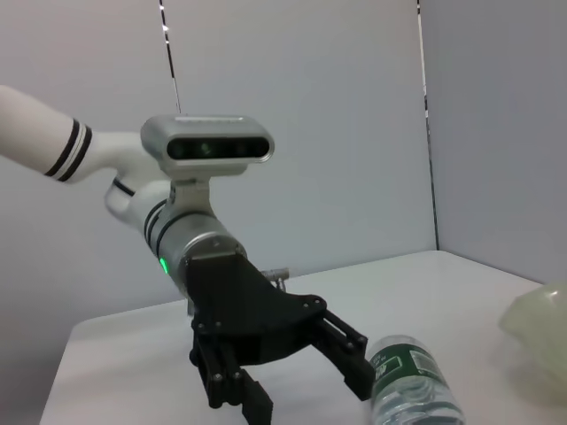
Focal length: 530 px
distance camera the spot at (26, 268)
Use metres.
0.769
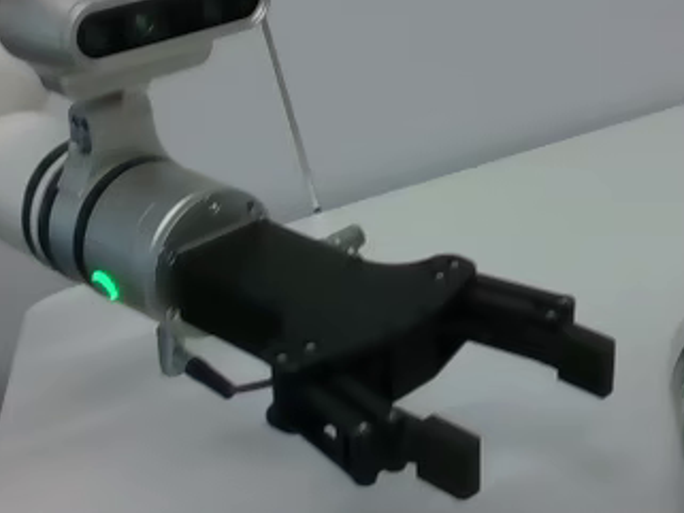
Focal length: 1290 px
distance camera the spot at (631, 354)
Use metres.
0.550
